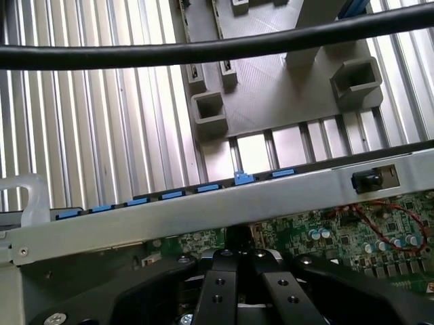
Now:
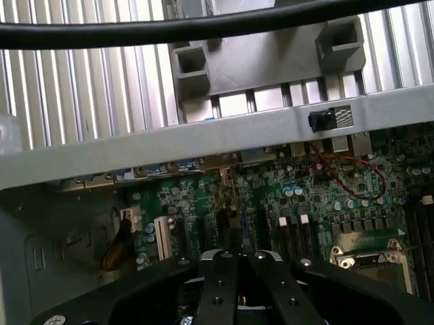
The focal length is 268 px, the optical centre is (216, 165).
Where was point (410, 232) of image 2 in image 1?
out of view
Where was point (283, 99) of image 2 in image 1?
[302, 138]
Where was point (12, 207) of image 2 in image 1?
[40, 276]
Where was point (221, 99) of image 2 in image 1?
[239, 140]
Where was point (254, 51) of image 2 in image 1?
[270, 92]
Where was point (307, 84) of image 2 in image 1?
[325, 122]
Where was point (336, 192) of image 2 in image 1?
[365, 233]
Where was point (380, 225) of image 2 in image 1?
[416, 268]
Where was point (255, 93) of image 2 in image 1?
[274, 132]
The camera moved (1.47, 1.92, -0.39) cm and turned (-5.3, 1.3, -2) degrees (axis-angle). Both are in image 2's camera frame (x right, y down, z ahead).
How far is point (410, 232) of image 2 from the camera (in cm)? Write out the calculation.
Match in image 1: out of view, so can't triangulate
Depth by eye ≈ 25.9 cm
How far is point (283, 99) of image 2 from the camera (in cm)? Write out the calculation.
Match in image 1: (302, 138)
Lens distortion: small
Corrected for the turn = (302, 138) rotated by (5.3, -1.3, 2) degrees = (298, 116)
Shift in y = 116 - 99 = 17 px
Pixels from centre = 116 - 165 = -49 px
Depth = (focal length × move down - pixels from centre × move ahead) / shift = (268 × 1.92 - (-49) × (-0.39)) / 17 = (514.56 - 19.11) / 17 = 495.45 / 17 = 29.1 cm
